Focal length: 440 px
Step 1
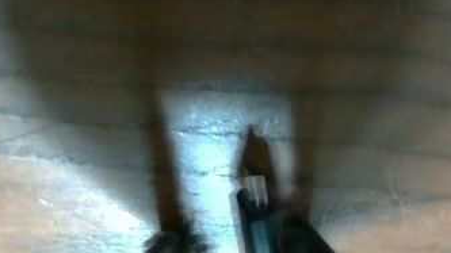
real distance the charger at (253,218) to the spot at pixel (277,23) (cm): 4
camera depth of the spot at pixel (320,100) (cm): 7
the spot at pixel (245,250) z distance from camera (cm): 10
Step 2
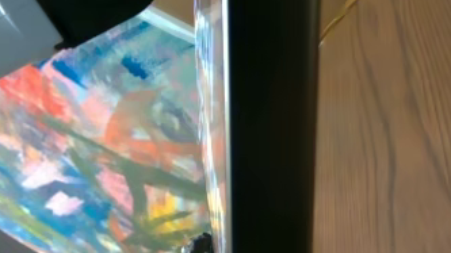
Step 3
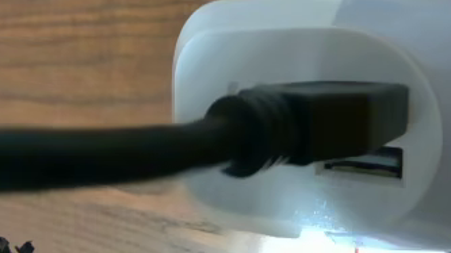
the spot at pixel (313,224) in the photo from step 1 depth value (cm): 9
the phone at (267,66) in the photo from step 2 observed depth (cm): 4
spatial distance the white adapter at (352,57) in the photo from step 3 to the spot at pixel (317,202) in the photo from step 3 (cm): 3
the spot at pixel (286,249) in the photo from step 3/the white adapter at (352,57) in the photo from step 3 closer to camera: white adapter at (352,57) in the photo from step 3
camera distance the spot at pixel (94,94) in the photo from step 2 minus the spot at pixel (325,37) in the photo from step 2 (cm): 20
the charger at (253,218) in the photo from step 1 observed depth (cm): 9
